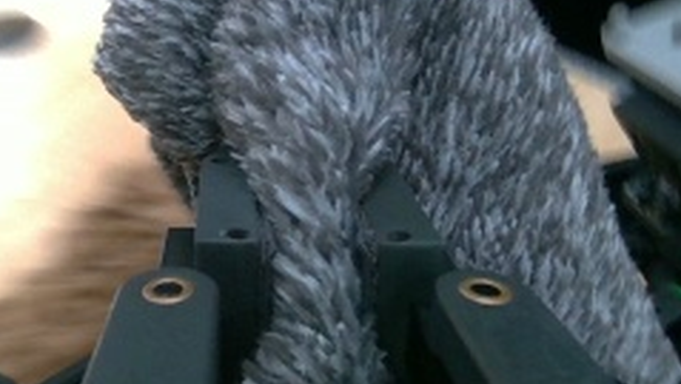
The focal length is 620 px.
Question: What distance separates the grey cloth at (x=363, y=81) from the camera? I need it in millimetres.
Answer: ~102 millimetres

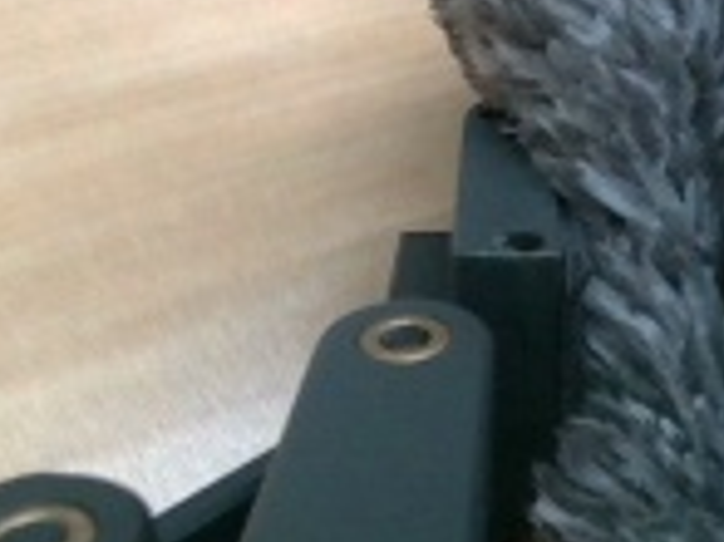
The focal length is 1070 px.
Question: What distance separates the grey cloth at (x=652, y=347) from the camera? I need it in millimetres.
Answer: ~82 millimetres

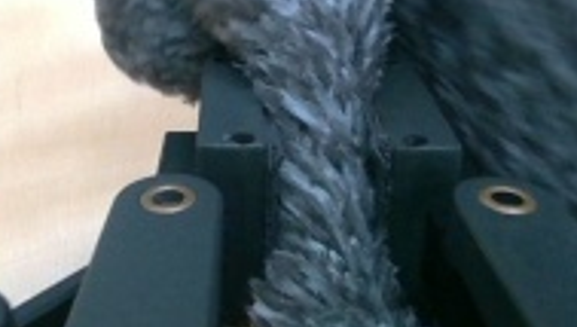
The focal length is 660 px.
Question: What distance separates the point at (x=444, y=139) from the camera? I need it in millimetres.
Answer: ~87 millimetres

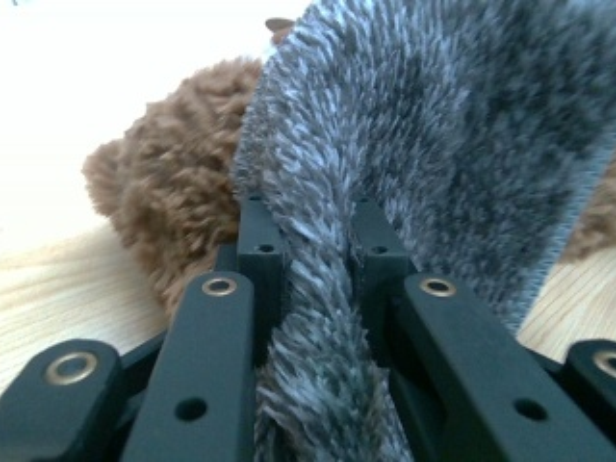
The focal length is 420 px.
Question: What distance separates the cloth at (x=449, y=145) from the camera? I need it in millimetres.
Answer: ~127 millimetres

